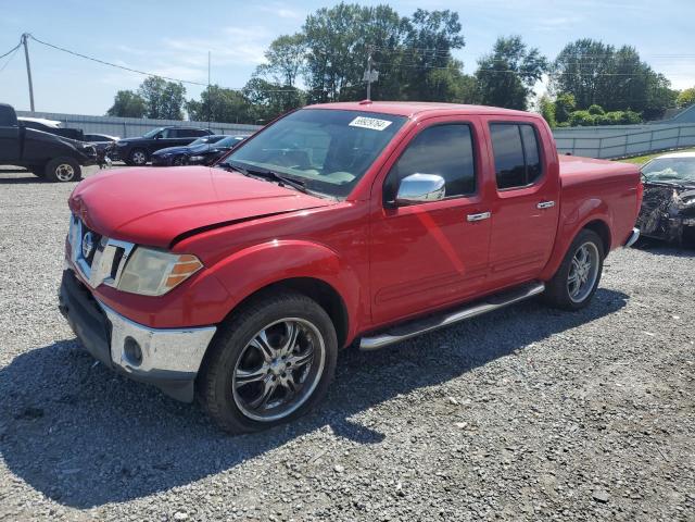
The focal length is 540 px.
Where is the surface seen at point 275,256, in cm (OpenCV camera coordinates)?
(-39, -3, 292)

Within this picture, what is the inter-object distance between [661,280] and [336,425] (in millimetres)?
5518

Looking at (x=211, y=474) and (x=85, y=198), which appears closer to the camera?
(x=211, y=474)

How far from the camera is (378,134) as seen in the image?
3.71 m

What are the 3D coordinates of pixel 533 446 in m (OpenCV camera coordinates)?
(1.10, 1.09, 3.18)

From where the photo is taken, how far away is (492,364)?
4215 millimetres

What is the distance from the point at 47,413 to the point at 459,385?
265cm

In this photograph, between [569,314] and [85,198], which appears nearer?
[85,198]

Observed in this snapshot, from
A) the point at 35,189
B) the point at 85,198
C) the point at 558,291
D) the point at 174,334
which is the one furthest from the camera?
the point at 35,189

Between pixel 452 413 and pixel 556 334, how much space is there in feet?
6.31

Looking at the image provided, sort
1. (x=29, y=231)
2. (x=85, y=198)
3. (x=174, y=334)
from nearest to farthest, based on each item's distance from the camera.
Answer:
(x=174, y=334), (x=85, y=198), (x=29, y=231)

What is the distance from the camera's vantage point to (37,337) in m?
4.15

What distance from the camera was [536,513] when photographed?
8.64 ft

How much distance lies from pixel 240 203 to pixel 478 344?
252cm

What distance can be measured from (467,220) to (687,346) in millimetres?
2512

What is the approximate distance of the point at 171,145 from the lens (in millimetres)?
21719

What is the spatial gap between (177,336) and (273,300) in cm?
55

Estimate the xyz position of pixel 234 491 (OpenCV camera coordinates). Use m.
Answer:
(-0.56, 1.13, 2.66)

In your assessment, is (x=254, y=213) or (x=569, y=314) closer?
(x=254, y=213)

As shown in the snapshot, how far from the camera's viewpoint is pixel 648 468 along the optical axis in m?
3.04

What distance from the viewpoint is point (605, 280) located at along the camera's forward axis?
683 centimetres

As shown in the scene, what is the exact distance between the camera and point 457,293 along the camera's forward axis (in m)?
4.14

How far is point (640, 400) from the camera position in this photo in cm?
380
